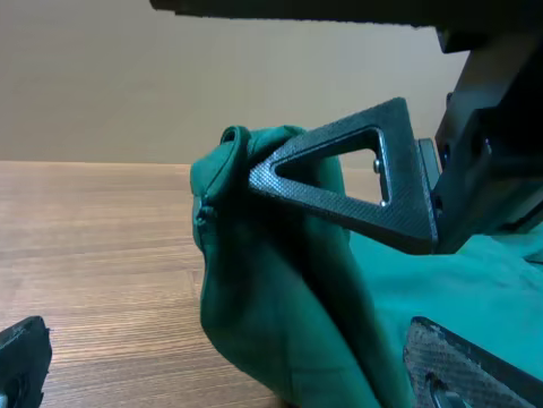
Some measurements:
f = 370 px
To grasp the green cloth near [313, 299], the jaws have to slide right.
In camera coordinates, the green cloth near [313, 299] has a depth of 178 mm.
